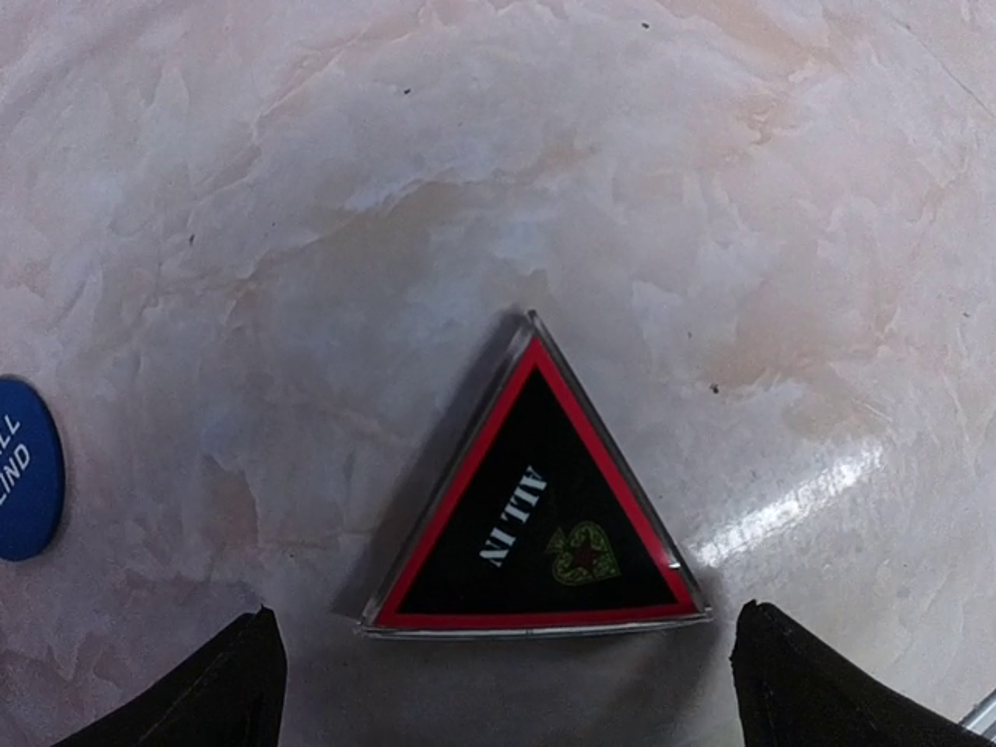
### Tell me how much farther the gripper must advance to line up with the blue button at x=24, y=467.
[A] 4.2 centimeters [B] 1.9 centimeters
B

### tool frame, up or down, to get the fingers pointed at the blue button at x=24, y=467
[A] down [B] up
B

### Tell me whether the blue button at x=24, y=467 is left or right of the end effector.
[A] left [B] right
A

